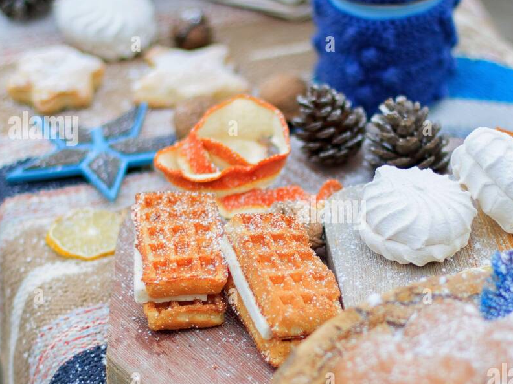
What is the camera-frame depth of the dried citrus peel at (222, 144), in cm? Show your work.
Edges: (157, 152), (291, 151)
Actual size parallel to the image plane ≈ 8.0 cm
Apparent size = √((291 − 157)² + (152 − 151)²) = 134 px
Focal length ≈ 890 px
Depth = focal length × actual size ÷ apparent size = 890 × 8.0 ÷ 134 = 53.1 cm
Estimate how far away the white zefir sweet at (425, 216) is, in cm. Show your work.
Edges: (359, 212), (477, 212)
Actual size parallel to the image plane ≈ 6.0 cm
Apparent size = 477 − 359 = 118 px
Depth = focal length × actual size ÷ apparent size = 890 × 6.0 ÷ 118 = 45.3 cm
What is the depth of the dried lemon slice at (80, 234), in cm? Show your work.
Edges: (46, 234), (118, 234)
Actual size parallel to the image plane ≈ 4.3 cm
Apparent size = 118 − 46 = 72 px
Depth = focal length × actual size ÷ apparent size = 890 × 4.3 ÷ 72 = 53.2 cm
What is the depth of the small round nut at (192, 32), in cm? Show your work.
Edges: (171, 29), (212, 29)
Actual size parallel to the image plane ≈ 3.2 cm
Apparent size = 212 − 171 = 41 px
Depth = focal length × actual size ÷ apparent size = 890 × 3.2 ÷ 41 = 69.5 cm
